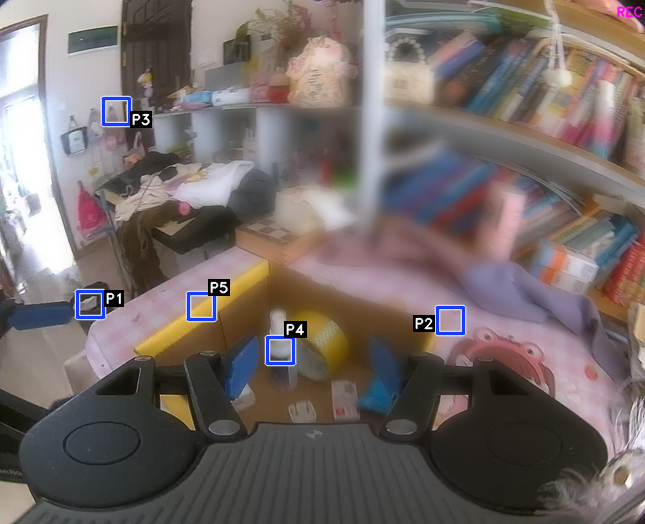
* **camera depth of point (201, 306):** 32 cm
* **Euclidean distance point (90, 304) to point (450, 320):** 146 cm
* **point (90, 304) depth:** 114 cm
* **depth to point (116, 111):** 185 cm
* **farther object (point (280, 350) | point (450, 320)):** point (450, 320)
